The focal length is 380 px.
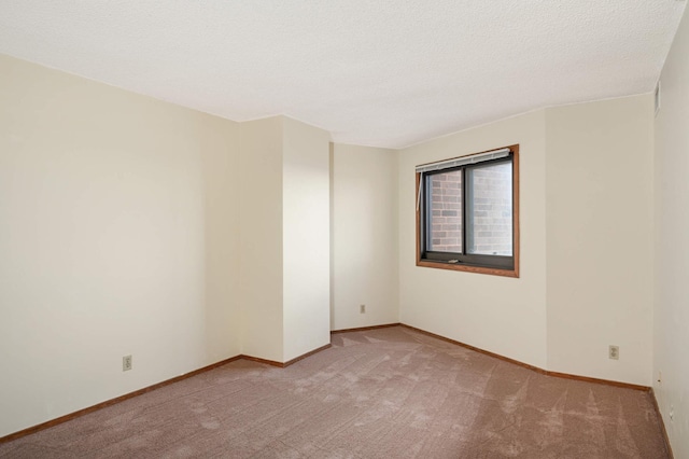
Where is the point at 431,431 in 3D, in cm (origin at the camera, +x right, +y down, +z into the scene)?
(54, 126, 236)

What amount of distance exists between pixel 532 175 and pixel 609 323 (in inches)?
52.9

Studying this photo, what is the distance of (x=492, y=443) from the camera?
2207mm

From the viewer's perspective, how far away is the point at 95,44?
2137mm

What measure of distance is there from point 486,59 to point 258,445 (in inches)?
105

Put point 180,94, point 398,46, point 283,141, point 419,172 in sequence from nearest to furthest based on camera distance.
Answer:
point 398,46
point 180,94
point 283,141
point 419,172

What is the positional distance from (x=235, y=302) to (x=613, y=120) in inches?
142

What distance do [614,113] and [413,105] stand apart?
60.8 inches

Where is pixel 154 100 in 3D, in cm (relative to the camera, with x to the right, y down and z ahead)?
(-151, -102, 301)

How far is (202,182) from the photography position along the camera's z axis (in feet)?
11.2

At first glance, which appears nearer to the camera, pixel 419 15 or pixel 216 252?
pixel 419 15

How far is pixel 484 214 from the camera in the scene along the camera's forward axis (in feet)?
13.4

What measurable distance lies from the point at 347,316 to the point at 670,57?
366 cm

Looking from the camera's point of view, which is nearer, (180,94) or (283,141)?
(180,94)

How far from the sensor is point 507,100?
3.04 m

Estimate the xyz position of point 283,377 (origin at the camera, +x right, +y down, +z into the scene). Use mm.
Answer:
(-518, 1261, 3229)

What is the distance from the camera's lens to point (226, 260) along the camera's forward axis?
3.61m

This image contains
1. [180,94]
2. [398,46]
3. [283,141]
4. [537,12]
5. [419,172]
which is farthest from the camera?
[419,172]

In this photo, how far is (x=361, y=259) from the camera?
4664 millimetres

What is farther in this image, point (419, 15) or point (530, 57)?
point (530, 57)

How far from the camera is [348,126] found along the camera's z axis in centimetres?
382

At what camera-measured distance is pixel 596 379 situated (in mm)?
3029

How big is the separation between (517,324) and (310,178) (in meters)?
2.39
